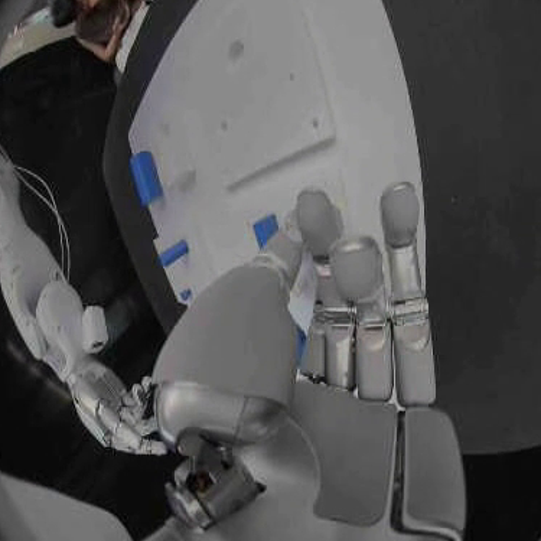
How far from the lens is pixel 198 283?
0.869 ft

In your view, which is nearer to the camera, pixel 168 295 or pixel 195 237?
pixel 195 237

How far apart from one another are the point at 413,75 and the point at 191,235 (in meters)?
0.245

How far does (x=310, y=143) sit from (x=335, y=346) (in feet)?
0.328

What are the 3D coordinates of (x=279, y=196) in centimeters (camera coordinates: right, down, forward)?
(0.6, -4.6, 14.8)

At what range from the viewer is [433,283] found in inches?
4.29

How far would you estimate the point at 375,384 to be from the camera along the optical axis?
0.080 meters

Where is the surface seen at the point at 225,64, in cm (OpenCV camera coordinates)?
(-4.0, -13.3, 12.3)

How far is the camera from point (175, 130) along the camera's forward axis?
0.177 metres

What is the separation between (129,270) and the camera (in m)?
0.750

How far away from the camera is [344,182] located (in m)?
0.117

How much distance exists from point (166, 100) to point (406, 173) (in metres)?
0.252

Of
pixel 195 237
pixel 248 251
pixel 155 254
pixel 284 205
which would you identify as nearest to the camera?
pixel 284 205

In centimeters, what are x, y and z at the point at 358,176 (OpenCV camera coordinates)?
(5.6, -4.8, 11.1)

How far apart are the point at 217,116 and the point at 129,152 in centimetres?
29.2

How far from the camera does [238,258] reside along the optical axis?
0.674ft

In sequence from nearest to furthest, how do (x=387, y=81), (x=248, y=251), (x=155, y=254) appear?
1. (x=387, y=81)
2. (x=248, y=251)
3. (x=155, y=254)

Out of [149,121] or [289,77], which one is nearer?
[289,77]

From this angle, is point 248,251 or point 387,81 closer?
point 387,81

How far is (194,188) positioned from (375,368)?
220 mm

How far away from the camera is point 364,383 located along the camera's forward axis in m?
0.083

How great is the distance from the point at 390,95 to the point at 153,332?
106.4 centimetres

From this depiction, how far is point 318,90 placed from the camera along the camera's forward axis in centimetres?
9.8
